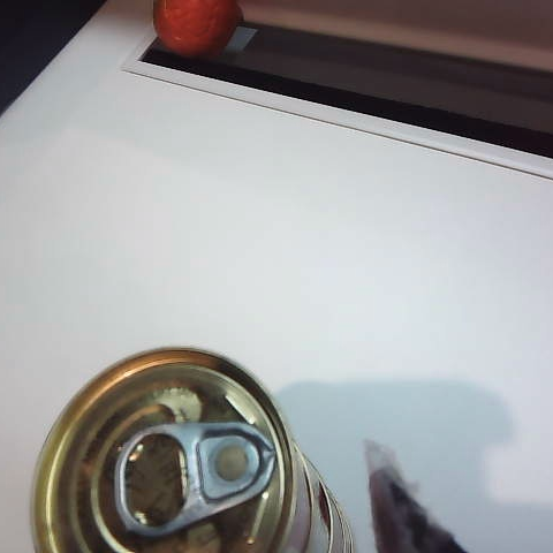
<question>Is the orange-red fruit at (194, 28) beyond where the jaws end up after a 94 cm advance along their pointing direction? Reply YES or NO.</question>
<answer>NO.</answer>
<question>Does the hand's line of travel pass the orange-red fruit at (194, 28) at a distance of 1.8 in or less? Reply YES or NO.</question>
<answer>YES.</answer>
